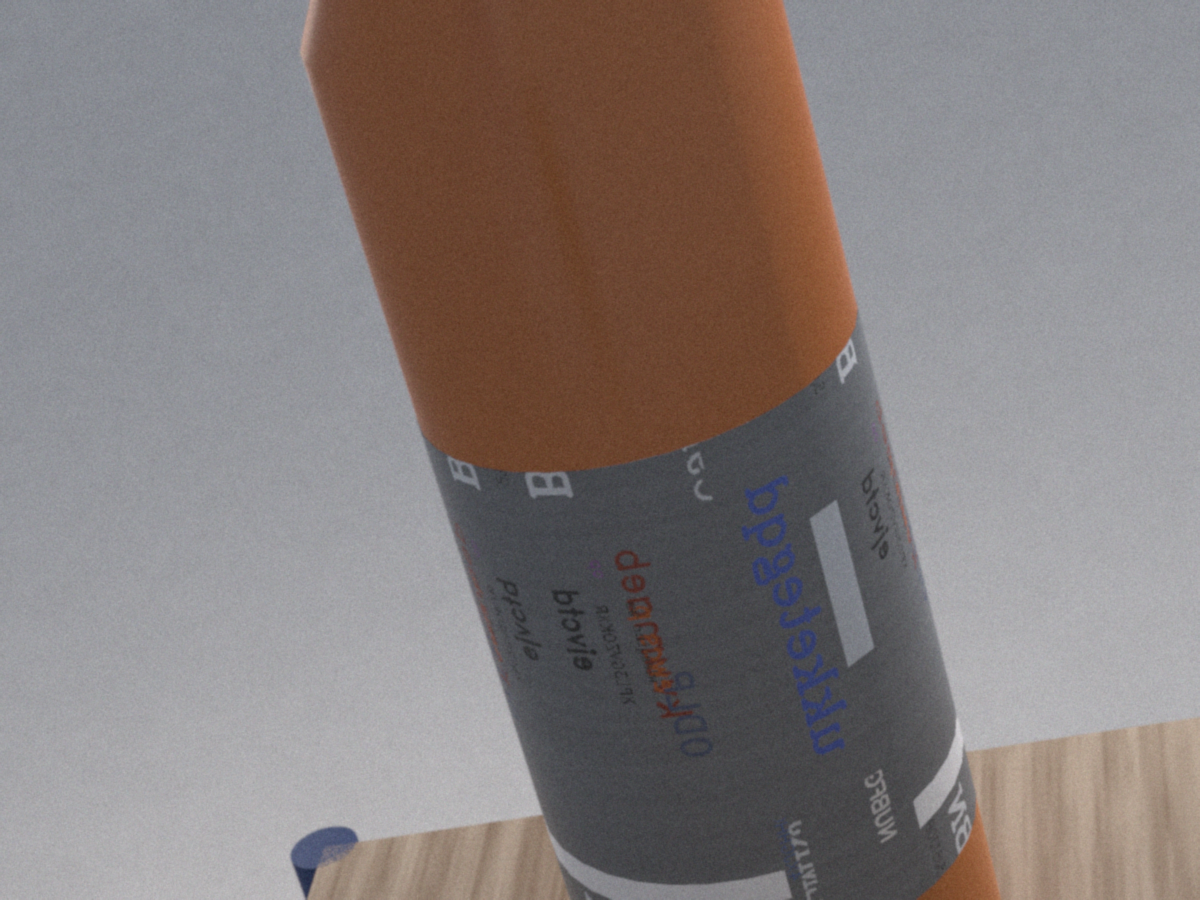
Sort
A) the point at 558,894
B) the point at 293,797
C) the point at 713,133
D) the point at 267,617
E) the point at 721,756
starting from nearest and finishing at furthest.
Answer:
the point at 713,133 < the point at 721,756 < the point at 558,894 < the point at 293,797 < the point at 267,617

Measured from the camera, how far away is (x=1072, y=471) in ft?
4.976

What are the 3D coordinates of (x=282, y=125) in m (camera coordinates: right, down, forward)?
(-0.223, -0.228, 2.228)

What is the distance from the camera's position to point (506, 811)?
1.382 m

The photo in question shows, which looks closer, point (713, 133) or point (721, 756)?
point (713, 133)

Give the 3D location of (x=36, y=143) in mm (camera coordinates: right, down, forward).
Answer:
(-414, -225, 2330)

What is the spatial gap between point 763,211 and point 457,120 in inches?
2.34

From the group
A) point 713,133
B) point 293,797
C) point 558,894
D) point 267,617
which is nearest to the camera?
point 713,133

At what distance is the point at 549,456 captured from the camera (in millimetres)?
579

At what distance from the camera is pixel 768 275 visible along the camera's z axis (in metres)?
0.573

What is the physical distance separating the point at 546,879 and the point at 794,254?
221mm

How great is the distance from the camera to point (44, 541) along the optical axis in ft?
5.699

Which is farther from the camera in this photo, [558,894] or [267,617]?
[267,617]

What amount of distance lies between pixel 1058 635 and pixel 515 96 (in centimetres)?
88.8

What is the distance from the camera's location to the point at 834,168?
1911 mm

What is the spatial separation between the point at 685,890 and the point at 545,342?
0.122 metres

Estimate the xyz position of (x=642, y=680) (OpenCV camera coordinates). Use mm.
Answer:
(8, 44, 599)

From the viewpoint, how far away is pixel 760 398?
0.578 meters

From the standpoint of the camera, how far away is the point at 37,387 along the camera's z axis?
1928mm

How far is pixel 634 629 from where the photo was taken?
593 mm

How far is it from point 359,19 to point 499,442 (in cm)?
8.2

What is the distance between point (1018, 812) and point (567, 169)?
237 millimetres
